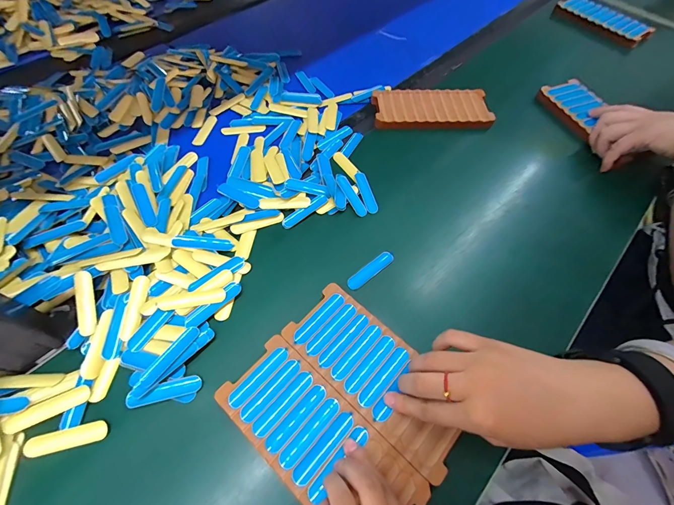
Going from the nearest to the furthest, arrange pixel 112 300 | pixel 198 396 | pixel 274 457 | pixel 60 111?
pixel 274 457, pixel 198 396, pixel 112 300, pixel 60 111

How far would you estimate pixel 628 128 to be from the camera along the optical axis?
1.365 ft

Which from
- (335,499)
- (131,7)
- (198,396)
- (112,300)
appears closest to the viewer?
(335,499)

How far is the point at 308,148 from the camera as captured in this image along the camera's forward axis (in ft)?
1.454

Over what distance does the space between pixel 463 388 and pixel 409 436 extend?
76 millimetres

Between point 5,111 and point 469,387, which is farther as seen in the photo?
point 5,111

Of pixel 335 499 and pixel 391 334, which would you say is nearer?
pixel 335 499

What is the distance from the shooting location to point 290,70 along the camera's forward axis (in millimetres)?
548

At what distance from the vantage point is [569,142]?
0.481 metres

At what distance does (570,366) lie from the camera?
228mm

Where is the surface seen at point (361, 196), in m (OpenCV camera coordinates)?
(0.031, -0.070, 0.401)

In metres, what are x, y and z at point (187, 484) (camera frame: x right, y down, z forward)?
(-0.120, 0.186, 0.256)

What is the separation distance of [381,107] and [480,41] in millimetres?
345

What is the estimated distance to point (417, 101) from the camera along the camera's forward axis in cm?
48.9

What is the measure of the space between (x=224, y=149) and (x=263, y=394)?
0.328m

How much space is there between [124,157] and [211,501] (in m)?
0.413

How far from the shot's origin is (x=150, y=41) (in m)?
0.598

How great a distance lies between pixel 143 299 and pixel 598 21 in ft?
3.097

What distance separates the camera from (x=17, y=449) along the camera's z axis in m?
0.262

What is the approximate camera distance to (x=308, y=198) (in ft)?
1.274

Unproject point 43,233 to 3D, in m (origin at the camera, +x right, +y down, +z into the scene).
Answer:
(-0.326, -0.021, 0.355)

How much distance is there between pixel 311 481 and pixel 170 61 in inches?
24.00

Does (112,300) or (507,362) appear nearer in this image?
(507,362)
